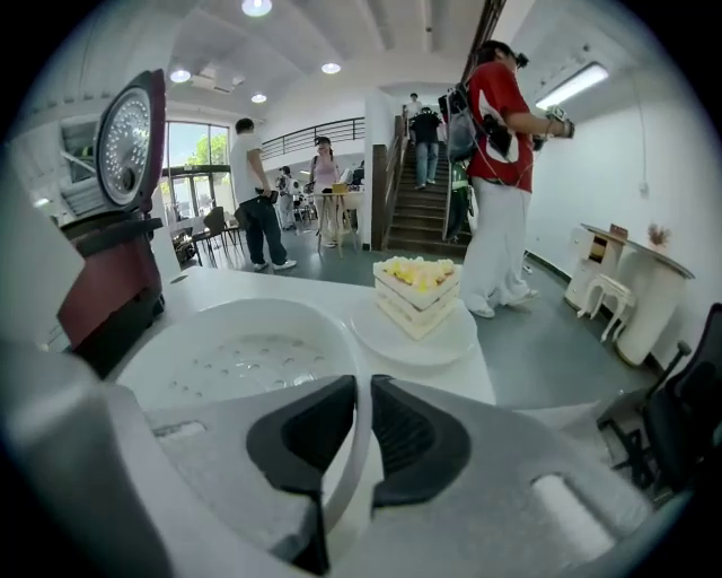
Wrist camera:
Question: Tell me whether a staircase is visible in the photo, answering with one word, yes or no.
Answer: Yes

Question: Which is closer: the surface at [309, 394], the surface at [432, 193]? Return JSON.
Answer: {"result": "surface at [309, 394]"}

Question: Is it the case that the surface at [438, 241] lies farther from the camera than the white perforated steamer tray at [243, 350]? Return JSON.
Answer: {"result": true}

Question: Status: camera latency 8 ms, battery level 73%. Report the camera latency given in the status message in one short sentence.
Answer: The camera latency is 8 ms.

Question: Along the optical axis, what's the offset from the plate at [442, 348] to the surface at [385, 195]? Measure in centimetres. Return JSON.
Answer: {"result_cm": 175}

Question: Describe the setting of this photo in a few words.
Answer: A bright, open indoor space with people

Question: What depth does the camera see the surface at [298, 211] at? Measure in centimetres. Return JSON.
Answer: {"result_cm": 424}

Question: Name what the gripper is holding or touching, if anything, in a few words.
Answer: The rim of a white perforated tray

